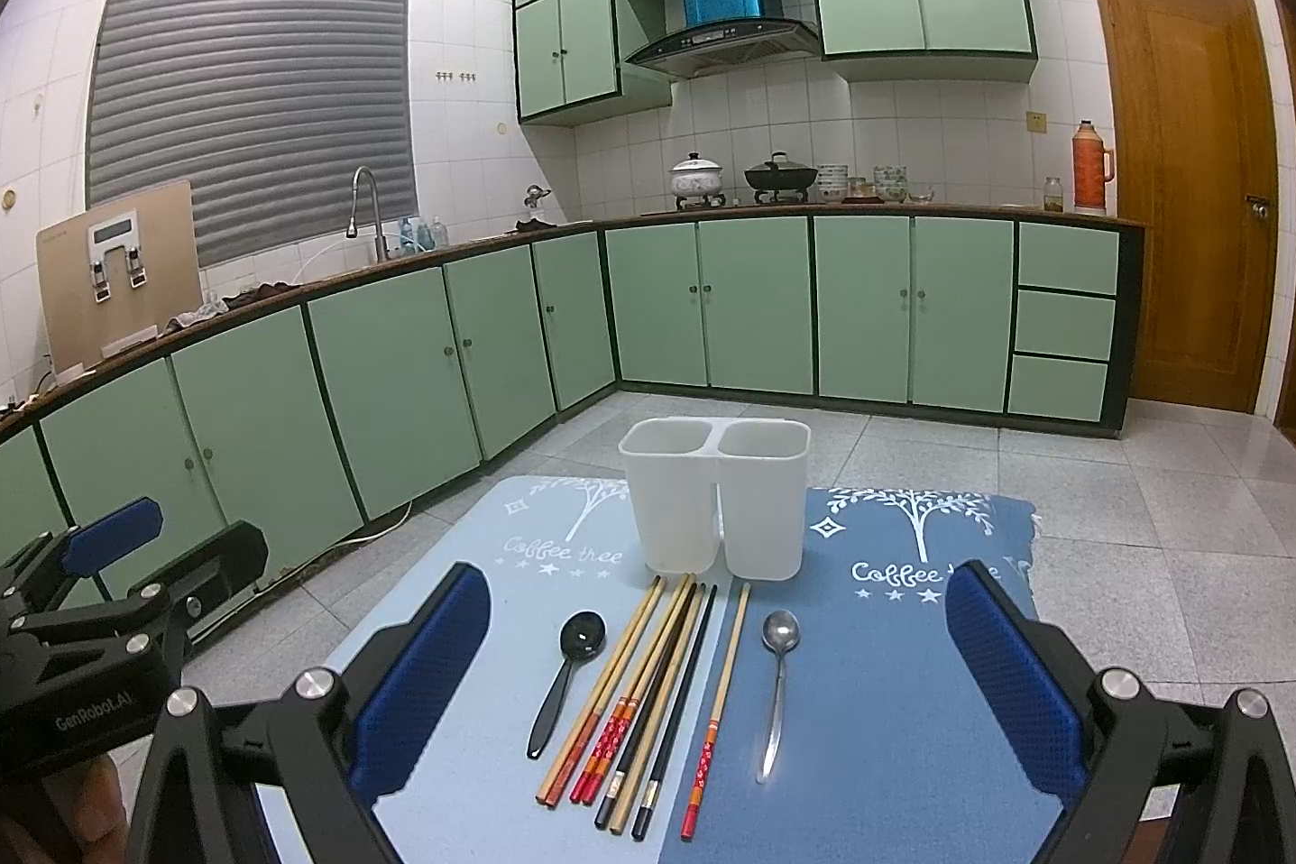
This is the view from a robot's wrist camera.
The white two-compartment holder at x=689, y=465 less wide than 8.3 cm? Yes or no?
No
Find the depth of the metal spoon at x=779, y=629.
Roughly 39 cm from the viewpoint.
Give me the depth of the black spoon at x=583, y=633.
39 cm from the camera.
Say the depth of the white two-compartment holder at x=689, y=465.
Close to 43 cm.
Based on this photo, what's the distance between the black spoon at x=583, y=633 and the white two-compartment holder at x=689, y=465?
It comes to 16 cm.
